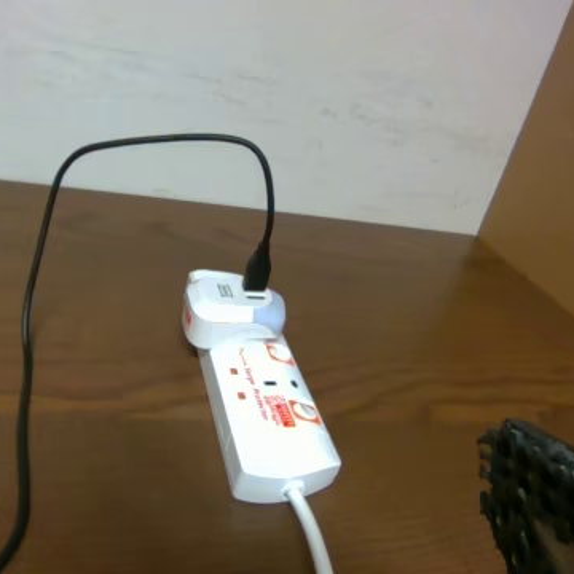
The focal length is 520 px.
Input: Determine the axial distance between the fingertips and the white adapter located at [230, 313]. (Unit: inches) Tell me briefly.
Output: 8.9 in.
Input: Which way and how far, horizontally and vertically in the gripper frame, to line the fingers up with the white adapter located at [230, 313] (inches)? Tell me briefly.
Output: Go 0.2 in to the right and 3.4 in down.
